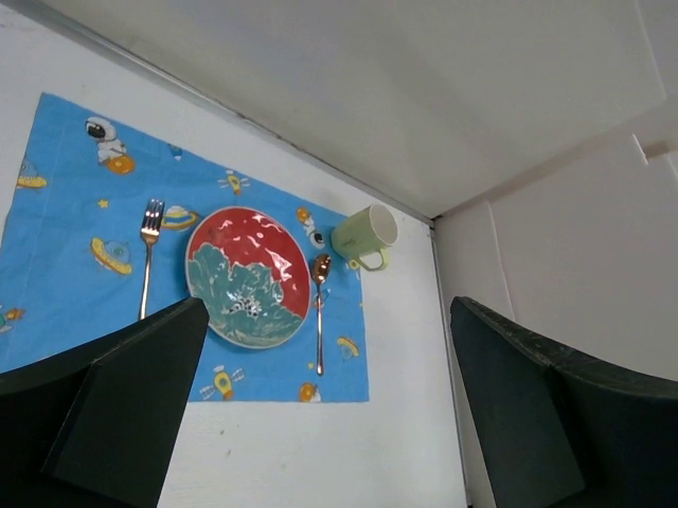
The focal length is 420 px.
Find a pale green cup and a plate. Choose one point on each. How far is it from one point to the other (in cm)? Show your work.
Pale green cup: at (368, 232), depth ~ 71.9 cm
Plate: at (246, 265), depth ~ 62.2 cm
Difference in the image plane ~ 19.7 cm
Depth difference = 71.9 - 62.2 = 9.7 cm
Distance = sqrt(difference in the image plane**2 + depth difference**2) = sqrt(19.7**2 + 9.7**2) = 22.0 cm
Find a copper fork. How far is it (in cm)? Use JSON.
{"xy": [152, 222], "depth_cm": 54.0}
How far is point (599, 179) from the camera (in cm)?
87.2
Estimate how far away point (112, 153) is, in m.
0.533
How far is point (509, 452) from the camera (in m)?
0.100
